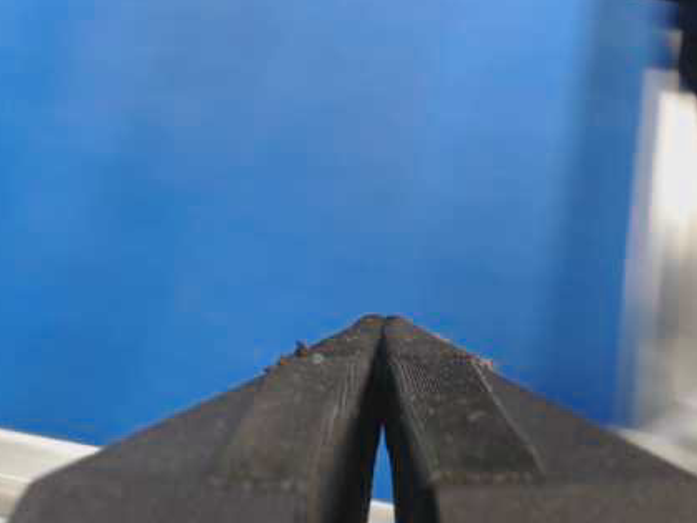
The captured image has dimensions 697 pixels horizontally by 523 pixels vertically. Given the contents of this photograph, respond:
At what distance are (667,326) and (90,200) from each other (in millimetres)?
156

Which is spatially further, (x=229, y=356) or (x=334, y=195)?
(x=334, y=195)

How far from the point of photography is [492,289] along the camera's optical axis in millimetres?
281

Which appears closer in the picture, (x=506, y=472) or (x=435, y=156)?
(x=506, y=472)

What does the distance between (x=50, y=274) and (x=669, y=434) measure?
0.524 ft

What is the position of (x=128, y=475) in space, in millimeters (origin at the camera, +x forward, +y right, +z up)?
(78, -16, -16)

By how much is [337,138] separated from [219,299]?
6.6 cm

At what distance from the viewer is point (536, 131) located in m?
0.317

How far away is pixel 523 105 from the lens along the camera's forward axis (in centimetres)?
32.3

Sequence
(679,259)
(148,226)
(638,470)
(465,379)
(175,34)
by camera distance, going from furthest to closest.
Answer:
(175,34) > (148,226) > (679,259) > (465,379) > (638,470)

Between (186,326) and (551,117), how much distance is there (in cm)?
13.0

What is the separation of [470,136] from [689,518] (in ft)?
0.823

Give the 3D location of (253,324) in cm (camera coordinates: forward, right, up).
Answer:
(27.1, -2.4, -1.6)

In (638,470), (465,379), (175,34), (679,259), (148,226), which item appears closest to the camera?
(638,470)

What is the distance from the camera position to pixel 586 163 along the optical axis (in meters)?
0.310

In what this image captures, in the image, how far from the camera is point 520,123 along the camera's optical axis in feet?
1.044

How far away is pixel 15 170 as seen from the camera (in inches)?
11.71

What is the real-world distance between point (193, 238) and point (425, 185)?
6.7 centimetres

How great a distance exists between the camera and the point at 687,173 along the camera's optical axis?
275 mm

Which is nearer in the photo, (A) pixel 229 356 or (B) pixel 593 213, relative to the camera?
(A) pixel 229 356

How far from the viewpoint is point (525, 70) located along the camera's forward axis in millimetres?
332

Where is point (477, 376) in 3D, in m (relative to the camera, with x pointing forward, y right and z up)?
(0.115, 0.014, -0.012)

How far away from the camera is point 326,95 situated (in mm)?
321
